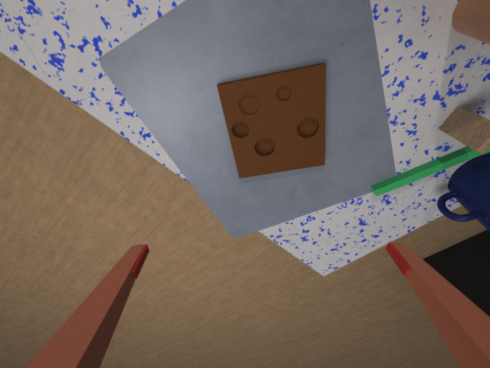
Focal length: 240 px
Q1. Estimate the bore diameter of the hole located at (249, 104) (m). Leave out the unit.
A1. 0.026

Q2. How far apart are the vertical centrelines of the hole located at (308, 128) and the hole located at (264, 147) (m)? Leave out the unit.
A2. 0.062

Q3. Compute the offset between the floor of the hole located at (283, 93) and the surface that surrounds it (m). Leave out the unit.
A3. 0.004

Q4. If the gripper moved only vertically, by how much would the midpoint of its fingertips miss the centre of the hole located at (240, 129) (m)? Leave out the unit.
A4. 0.042

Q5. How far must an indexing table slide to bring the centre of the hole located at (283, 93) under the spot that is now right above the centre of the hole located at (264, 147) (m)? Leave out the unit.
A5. 0.074

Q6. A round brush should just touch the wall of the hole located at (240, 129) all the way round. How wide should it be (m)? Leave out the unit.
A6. 0.023

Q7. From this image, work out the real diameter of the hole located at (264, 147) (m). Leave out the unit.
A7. 0.028

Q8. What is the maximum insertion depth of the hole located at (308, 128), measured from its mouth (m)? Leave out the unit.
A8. 0.008

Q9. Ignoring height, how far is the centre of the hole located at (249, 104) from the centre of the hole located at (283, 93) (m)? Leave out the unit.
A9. 0.043

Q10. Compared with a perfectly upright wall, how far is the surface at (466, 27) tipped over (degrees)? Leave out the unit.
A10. 9

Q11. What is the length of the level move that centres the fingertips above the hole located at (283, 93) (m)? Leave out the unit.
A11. 0.038

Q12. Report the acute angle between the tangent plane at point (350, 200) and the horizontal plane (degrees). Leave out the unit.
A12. 1

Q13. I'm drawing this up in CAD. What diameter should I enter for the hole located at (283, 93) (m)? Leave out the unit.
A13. 0.018

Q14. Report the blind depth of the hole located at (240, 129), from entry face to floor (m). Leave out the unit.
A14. 0.007

